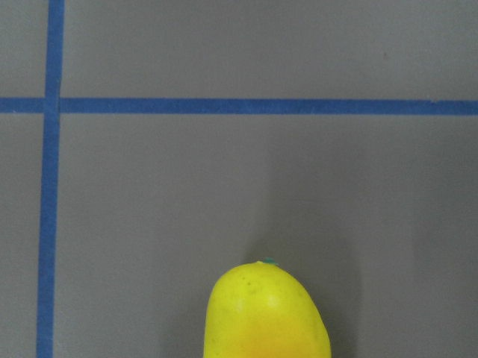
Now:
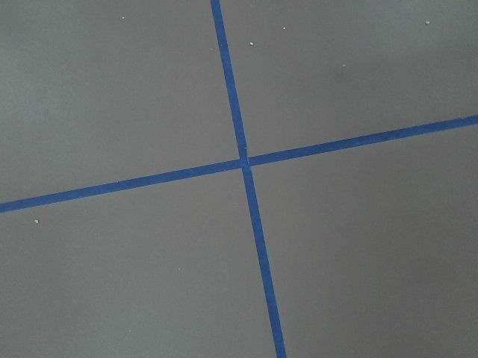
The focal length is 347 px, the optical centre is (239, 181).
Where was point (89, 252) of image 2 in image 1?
out of view
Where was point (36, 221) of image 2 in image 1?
out of view
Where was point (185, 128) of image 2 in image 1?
out of view
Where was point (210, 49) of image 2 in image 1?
out of view
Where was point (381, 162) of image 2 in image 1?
[282, 147]
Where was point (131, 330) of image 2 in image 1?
out of view
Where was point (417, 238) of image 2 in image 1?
[316, 285]
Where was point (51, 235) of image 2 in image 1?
out of view
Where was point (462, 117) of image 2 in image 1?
[433, 97]
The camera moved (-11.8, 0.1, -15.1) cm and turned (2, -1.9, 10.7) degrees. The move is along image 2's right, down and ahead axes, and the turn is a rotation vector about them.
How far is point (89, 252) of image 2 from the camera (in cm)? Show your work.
Match in image 1: out of view, so can't triangulate
Depth by eye ≈ 36.2 cm
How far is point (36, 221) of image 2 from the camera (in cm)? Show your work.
Match in image 1: out of view, so can't triangulate
Depth by eye ≈ 36.6 cm
